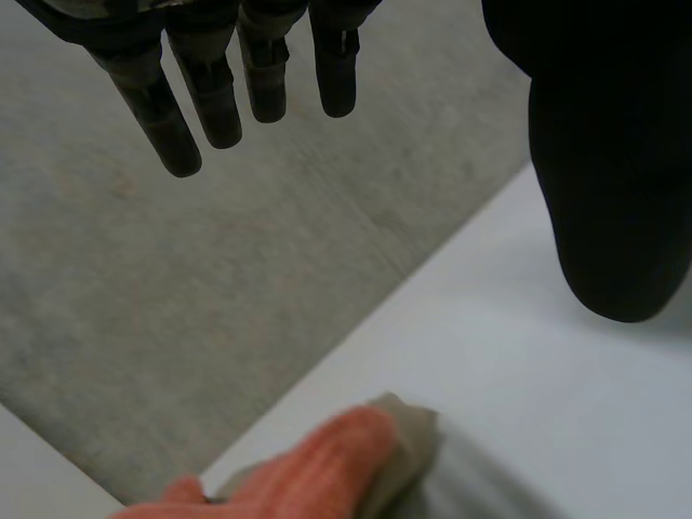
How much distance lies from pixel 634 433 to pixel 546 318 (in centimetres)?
14.8

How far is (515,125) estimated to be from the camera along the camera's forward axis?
78.8 centimetres

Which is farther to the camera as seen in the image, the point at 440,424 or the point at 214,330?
the point at 214,330

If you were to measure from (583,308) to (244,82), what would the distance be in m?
0.56

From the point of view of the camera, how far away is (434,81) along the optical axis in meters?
0.74

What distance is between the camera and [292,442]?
0.54 m

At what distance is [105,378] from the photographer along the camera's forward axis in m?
0.62

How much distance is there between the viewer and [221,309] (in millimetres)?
660

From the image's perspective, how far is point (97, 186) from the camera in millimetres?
602

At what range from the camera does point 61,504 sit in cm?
53.4

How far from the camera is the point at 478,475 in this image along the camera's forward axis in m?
0.31

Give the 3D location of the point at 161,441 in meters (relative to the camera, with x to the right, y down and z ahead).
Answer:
(-0.284, 0.274, 0.646)

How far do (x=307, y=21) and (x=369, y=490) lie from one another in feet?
2.18

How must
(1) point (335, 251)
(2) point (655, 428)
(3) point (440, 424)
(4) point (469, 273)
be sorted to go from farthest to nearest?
(1) point (335, 251) > (4) point (469, 273) > (3) point (440, 424) > (2) point (655, 428)

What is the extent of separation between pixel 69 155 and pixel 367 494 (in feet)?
1.93

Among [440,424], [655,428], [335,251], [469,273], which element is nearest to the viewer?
[655,428]

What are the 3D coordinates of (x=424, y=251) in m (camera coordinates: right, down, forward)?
(0.136, -0.021, 0.750)

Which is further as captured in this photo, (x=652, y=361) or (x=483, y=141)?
(x=483, y=141)

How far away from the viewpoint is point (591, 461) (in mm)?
263

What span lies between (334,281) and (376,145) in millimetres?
240

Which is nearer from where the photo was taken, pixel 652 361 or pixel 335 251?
pixel 652 361

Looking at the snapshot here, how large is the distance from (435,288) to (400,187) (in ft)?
0.66

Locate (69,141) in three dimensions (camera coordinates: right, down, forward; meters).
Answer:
(-0.388, -0.171, 0.589)
